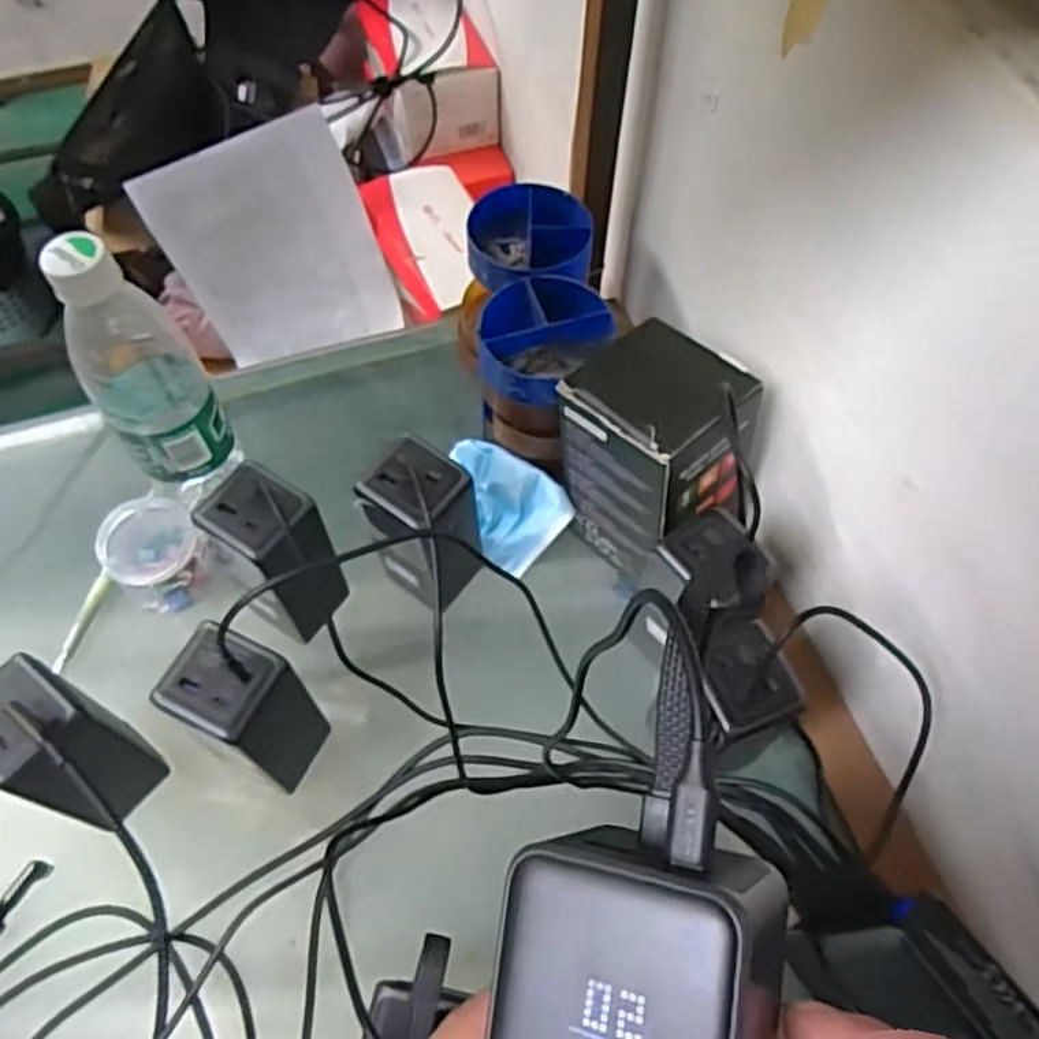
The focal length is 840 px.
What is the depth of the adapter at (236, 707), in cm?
45.8
